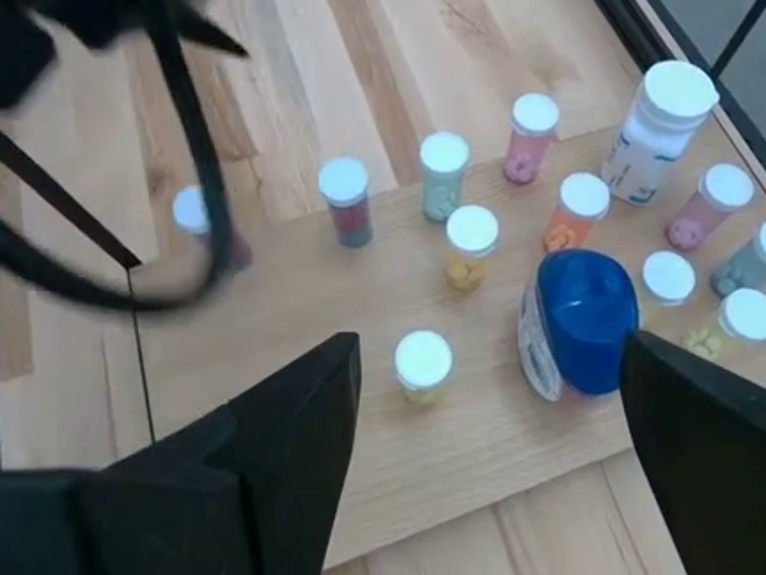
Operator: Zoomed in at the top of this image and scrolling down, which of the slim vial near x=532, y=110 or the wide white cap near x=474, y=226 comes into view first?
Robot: the slim vial
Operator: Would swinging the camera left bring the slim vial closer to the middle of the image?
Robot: no
